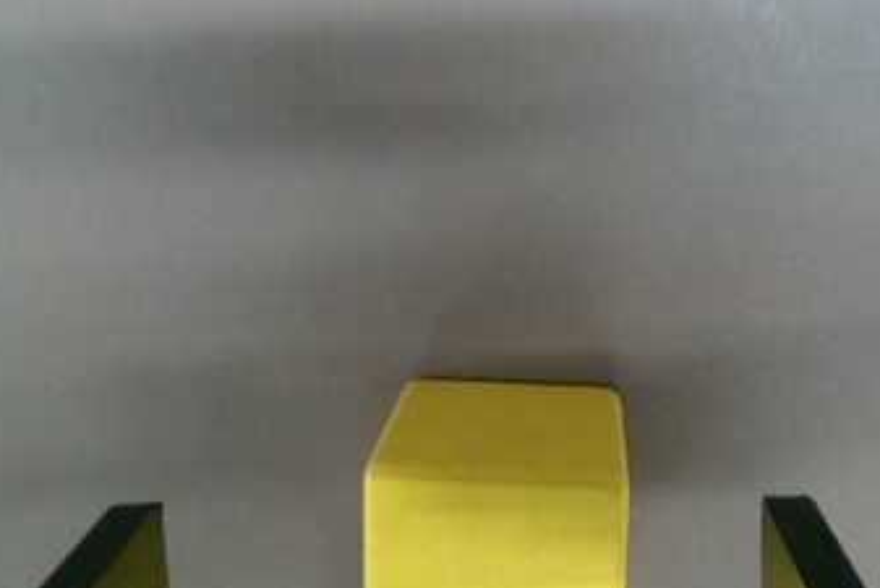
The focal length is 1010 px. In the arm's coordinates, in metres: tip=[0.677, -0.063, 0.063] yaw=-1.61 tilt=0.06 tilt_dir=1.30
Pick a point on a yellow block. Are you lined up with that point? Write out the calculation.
Yellow block: pixel (500, 479)
Where the gripper would land: (485, 438)
Offset right in the picture ≈ 0.003 m
Offset up in the picture ≈ -0.004 m
Picture right, in the arm's axes = (cos(yaw), sin(yaw)) = (cos(-1.61), sin(-1.61)) = (-0.039, -0.999)
Picture up, in the arm's axes = (-sin(yaw), cos(yaw)) = (0.999, -0.039)
Move = offset right × picture right + offset up × picture up = 0.003 × (-0.039, -0.999) + (-0.004) × (0.999, -0.039) = (-0.004, -0.003) m
Goal = tip + move = (0.677, -0.063) + (-0.004, -0.003) = (0.673, -0.066) m
Length of the move = √((-0.004)² + (-0.003)²) = 0.005 m
Lined up (within 0.02 m)? 0.005 < 0.02, so yes
